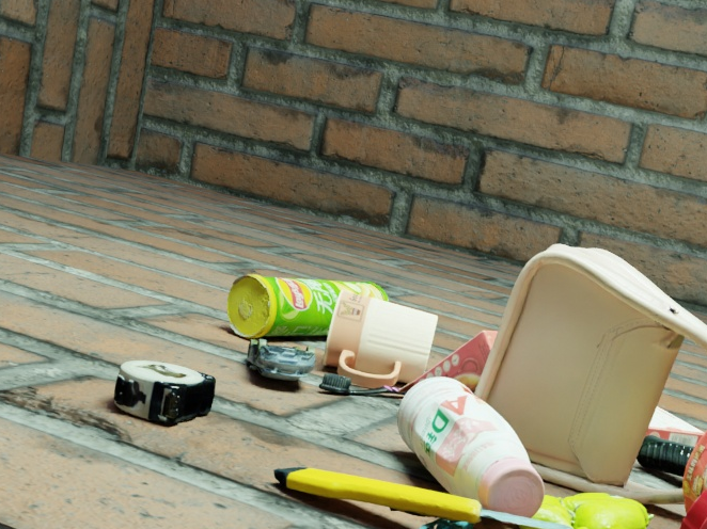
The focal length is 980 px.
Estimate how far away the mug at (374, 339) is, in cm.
102.7
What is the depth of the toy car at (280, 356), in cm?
94.7
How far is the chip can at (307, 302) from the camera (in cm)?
117.1
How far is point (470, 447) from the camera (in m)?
0.68
